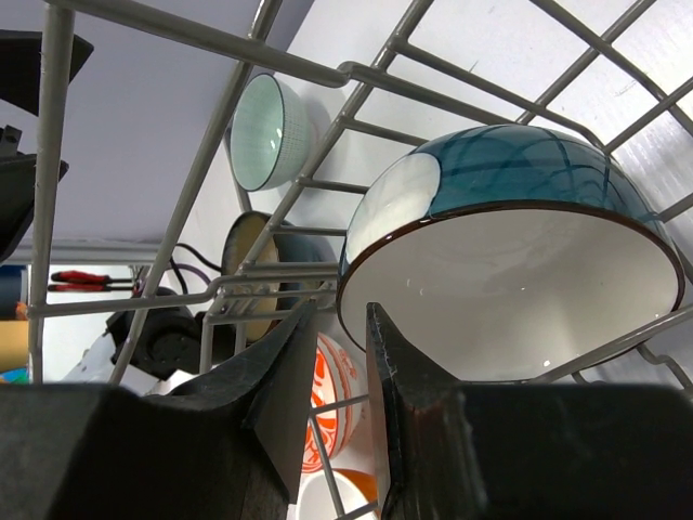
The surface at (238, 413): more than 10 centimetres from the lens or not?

nope

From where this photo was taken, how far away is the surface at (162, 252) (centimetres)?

15 centimetres

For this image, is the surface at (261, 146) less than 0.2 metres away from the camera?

nope

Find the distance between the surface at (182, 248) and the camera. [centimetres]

71 centimetres

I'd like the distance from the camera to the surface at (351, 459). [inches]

13 inches

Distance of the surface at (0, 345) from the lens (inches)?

78 inches

